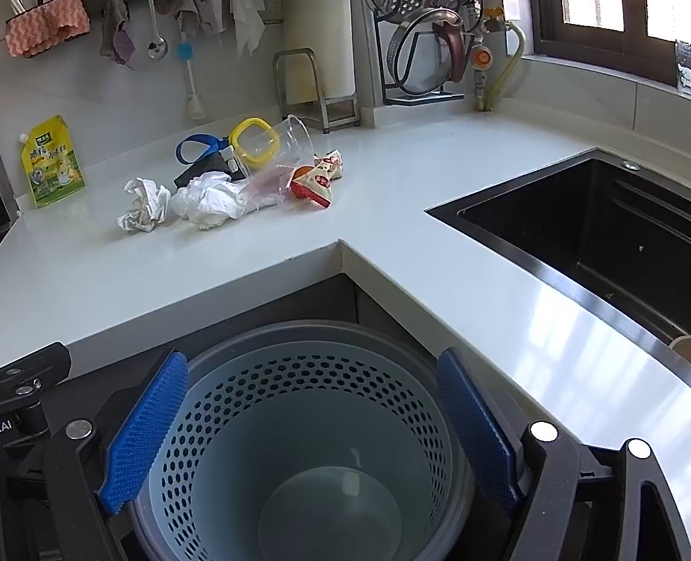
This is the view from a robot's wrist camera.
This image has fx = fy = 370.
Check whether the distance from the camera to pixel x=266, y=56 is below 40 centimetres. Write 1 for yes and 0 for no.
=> 0
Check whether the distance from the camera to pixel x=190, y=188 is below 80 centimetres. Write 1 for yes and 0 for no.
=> 1
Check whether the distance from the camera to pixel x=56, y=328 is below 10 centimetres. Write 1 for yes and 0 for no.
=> 0
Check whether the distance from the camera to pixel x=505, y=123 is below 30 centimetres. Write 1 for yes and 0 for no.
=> 0
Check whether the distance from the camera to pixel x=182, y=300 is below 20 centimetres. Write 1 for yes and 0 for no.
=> 0
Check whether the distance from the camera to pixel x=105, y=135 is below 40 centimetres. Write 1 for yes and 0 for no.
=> 0
